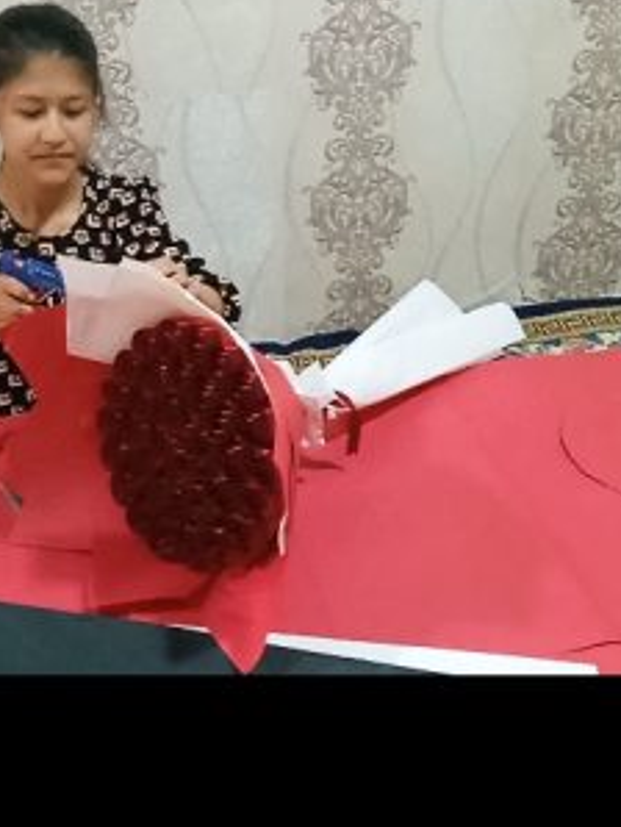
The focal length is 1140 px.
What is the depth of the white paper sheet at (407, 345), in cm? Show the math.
Opposite edges: (296, 391), (510, 306)
True size ≈ 24.6 cm
Apparent size = sqrt((510 - 296)^2 + (391 - 306)^2) = 230 px
Distance = focal length * true size / apparent size = 1140 * 24.6 / 230 = 121.9 cm
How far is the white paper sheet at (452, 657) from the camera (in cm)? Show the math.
Opposite edges: (266, 647), (596, 674)
True size ≈ 27.2 cm
Apparent size = sqrt((596 - 266)^2 + (674 - 647)^2) = 331 px
Distance = focal length * true size / apparent size = 1140 * 27.2 / 331 = 93.7 cm
